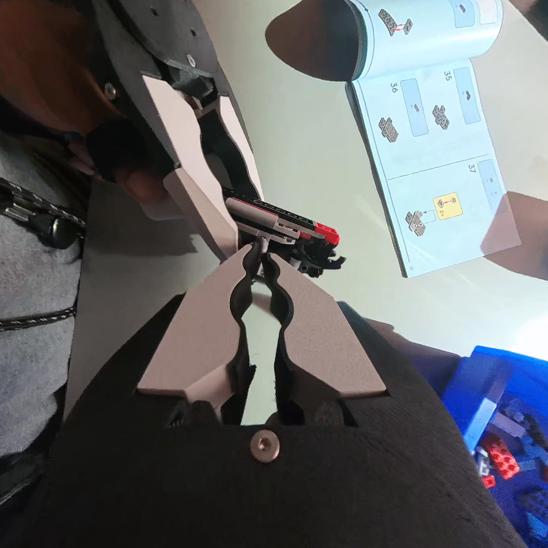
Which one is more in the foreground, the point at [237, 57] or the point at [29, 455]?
The point at [29, 455].
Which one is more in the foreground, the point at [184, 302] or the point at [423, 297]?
The point at [184, 302].
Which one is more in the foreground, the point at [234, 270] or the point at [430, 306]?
The point at [234, 270].
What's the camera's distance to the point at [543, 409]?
Approximately 0.244 meters.
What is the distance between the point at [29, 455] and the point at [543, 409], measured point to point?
Approximately 0.445 meters.
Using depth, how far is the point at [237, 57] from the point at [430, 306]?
Approximately 0.297 meters.
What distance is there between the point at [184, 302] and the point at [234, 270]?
Approximately 0.028 meters.
